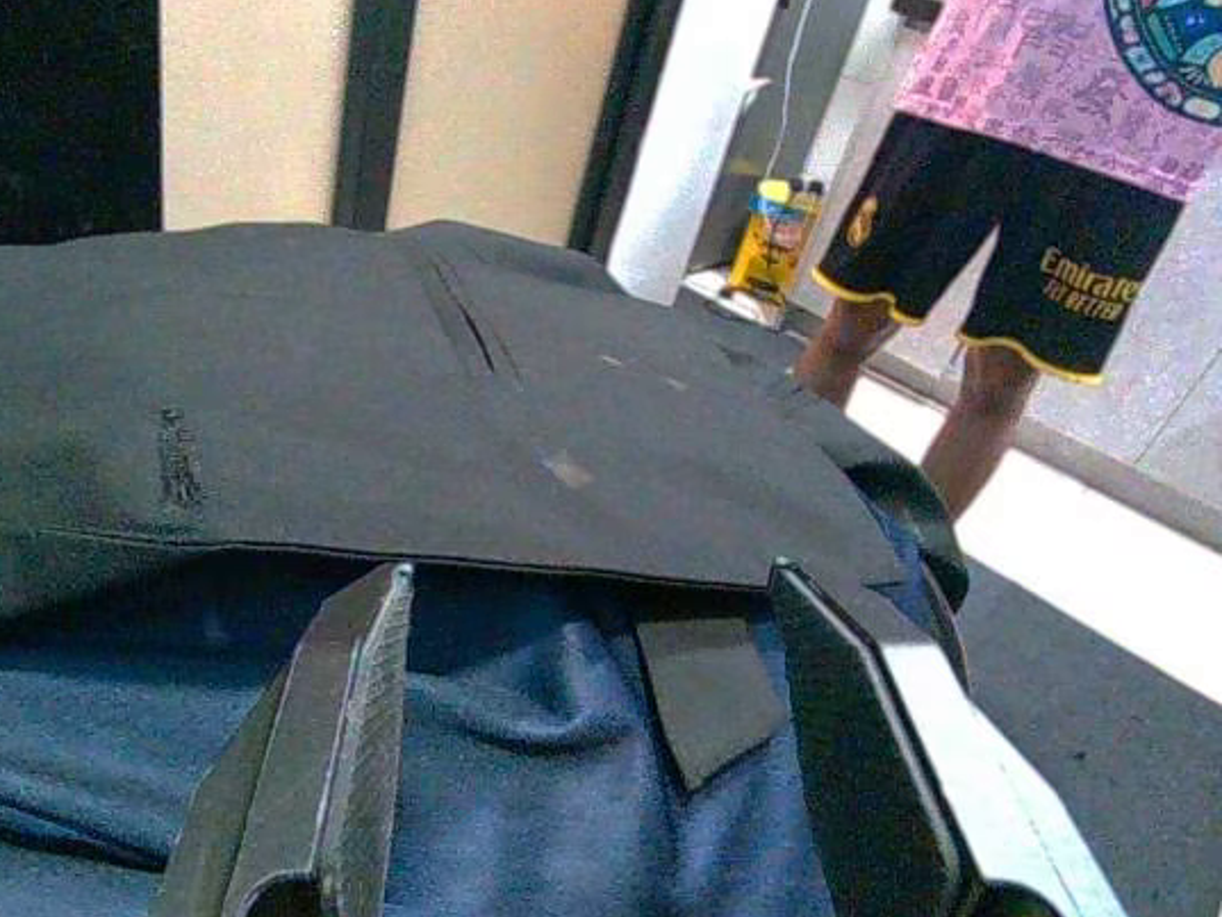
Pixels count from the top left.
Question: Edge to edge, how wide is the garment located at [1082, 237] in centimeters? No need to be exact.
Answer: Probably around 21 centimeters.

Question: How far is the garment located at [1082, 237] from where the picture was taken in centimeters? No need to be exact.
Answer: 96 centimeters from the camera.

